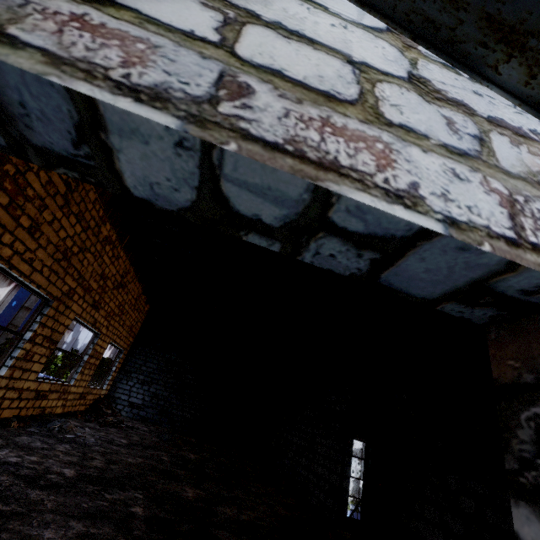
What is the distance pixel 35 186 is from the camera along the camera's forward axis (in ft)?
19.5

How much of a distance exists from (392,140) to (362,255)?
1.01 feet

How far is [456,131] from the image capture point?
81cm

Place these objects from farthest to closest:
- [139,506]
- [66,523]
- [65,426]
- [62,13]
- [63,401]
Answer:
[63,401] → [65,426] → [139,506] → [66,523] → [62,13]

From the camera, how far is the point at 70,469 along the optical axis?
209 inches

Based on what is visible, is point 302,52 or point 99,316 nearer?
point 302,52

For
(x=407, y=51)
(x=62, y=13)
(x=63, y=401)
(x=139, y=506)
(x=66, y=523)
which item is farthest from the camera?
(x=63, y=401)

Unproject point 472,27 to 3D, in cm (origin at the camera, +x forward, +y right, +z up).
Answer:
(92, 69, 83)

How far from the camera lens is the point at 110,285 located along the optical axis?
36.8ft

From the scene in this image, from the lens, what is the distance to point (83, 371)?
11.4 m

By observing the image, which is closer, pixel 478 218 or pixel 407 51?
pixel 478 218

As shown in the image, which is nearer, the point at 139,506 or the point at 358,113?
the point at 358,113

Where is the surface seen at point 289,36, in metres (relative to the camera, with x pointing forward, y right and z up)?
(0.81, 0.06, 0.70)

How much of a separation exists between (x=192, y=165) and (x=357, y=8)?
100 cm

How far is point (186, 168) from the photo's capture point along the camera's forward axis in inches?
24.6

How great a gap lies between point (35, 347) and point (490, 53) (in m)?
10.7

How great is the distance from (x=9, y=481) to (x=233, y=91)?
6.42 metres

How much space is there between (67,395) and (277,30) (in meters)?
14.1

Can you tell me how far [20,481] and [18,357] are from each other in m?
4.28

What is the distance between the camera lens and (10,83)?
0.54 meters

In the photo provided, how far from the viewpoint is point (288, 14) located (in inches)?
34.2

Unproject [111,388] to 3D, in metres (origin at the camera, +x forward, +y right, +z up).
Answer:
(15.58, -9.13, -6.84)

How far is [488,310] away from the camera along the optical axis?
0.82 metres
